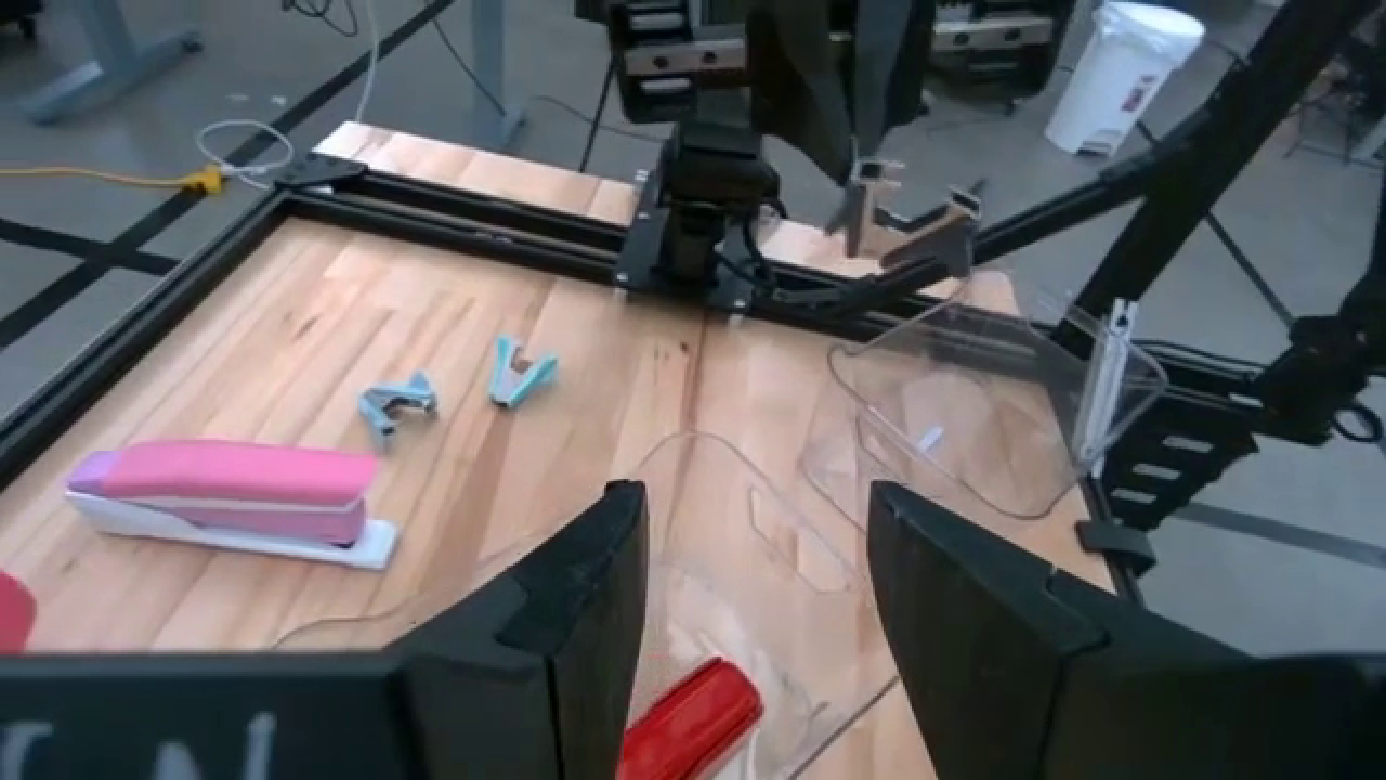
Were the photo printed and hung upside down on a wall, which of the pink stapler at (243, 497) or the red stapler at (685, 735) would be seen nearer the floor?

The pink stapler.

A pointer held at the red stapler at (685, 735) should indicate the pink stapler at (243, 497). Which way in the image does it aim horizontally, left or right?

Left.

Using top-left origin pixel coordinates, which of the red stapler at (685, 735) or the pink stapler at (243, 497) has the maximum vertical coordinate?

The red stapler.

To back away from the pink stapler at (243, 497), should the gripper move toward the right or left side of the image?

Right.

